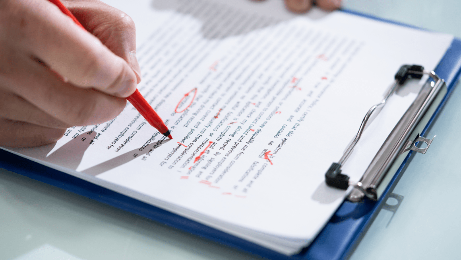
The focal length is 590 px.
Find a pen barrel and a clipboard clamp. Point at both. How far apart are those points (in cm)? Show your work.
Pen barrel: pixel (147, 111), depth ≈ 42.0 cm
Clipboard clamp: pixel (394, 139), depth ≈ 41.2 cm
Difference across the image ≈ 17.4 cm
Depth difference = 42.0 - 41.2 = 0.8 cm
Total distance = √(difference across the image² + depth difference²) = √(17.4² + 0.8²) = 17.4 cm
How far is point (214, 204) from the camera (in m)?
0.38
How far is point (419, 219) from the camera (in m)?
0.39
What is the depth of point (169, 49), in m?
0.53
